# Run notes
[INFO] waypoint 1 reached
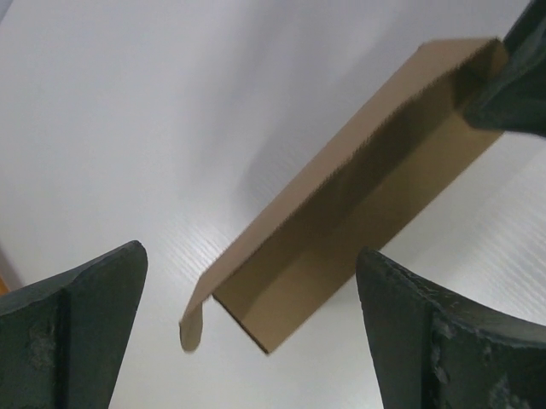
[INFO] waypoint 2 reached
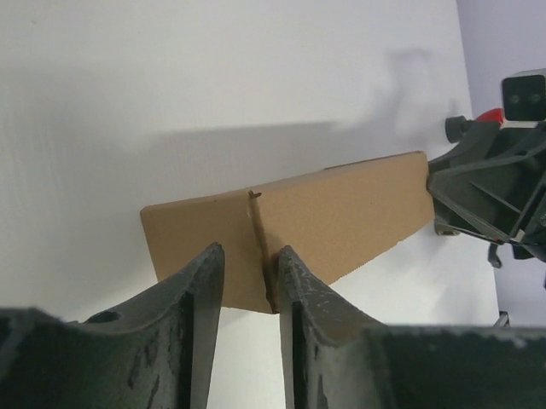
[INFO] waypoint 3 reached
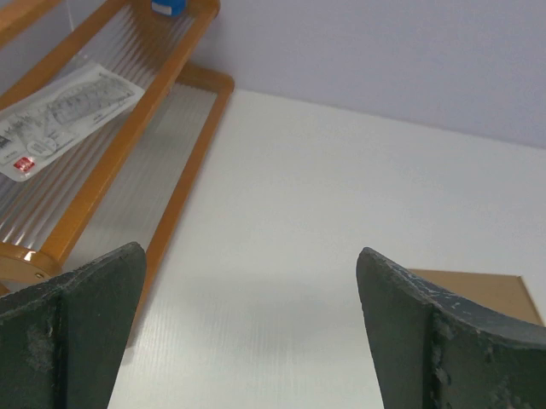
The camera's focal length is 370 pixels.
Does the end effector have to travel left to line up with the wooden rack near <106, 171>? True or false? True.
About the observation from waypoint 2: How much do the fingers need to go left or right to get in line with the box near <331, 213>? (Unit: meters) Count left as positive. -0.037
